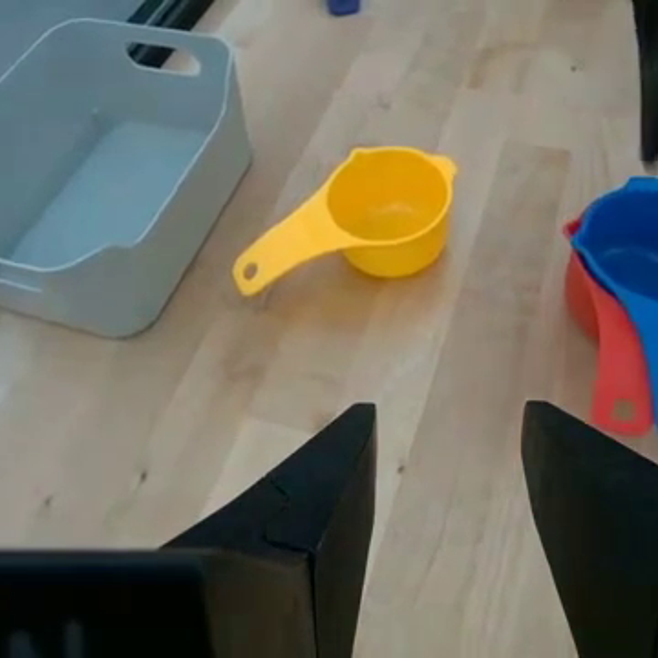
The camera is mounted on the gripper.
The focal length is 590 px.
**Question:** How far to the left or right of where the gripper is pointing is the dark blue cup at pixel 655,260? Give it in cm. No need to be exact. Digits only. Use signs: + is left.
**Answer:** -14

**Question:** how far do the fingers have to go forward to get to the dark blue cup at pixel 655,260
Give it in cm. No need to be exact. Digits only.
**Answer:** 25

**Question:** Determine if the end effector, advanced 8 centimeters along its pointing direction, would still be short of the red cup at pixel 607,357. True or false?
**Answer:** true

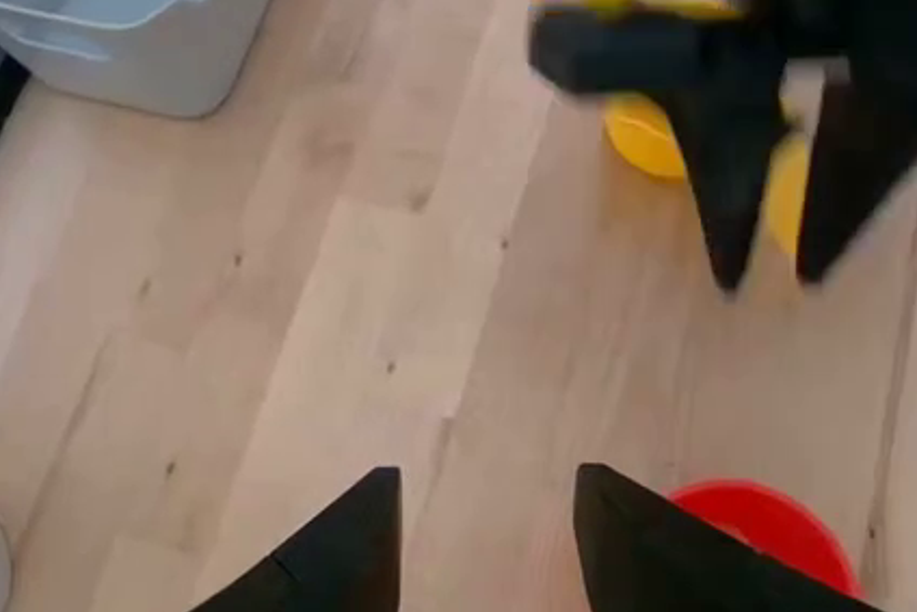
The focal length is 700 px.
**Question:** How far to the left or right of where the gripper is pointing is the yellow cup at pixel 652,137? Give it in cm. No need to be exact. Digits only. Count left as positive.
**Answer:** -9

**Question:** how far do the fingers have to go forward to get to the yellow cup at pixel 652,137
Give it in cm. No need to be exact. Digits only.
**Answer:** 25

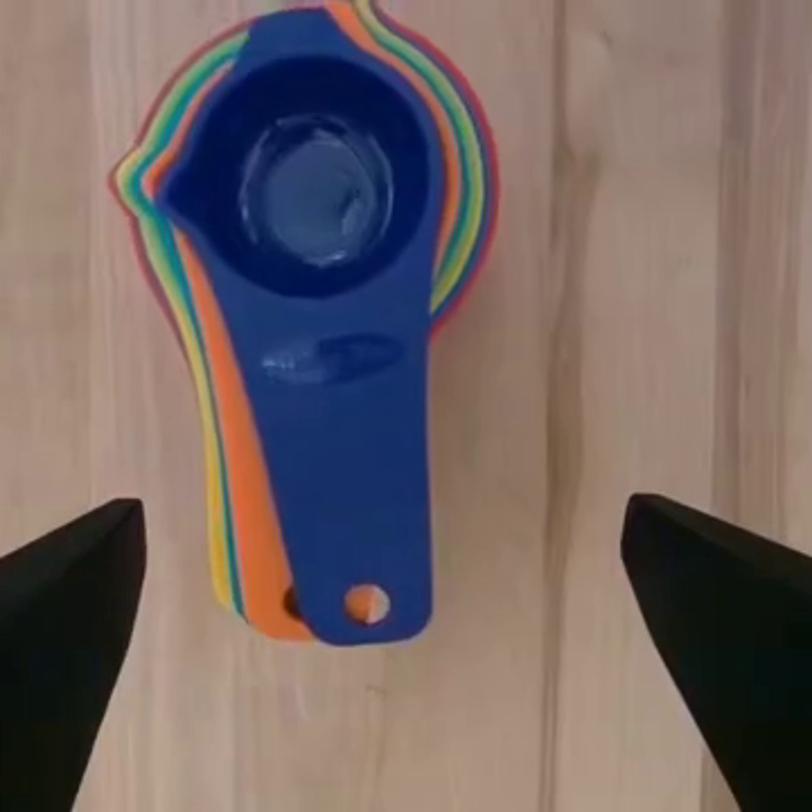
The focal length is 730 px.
**Question:** how far do the fingers have to go forward to get to the dark blue cup at pixel 316,192
Give it in cm. No need to be exact. Digits only.
**Answer:** 7

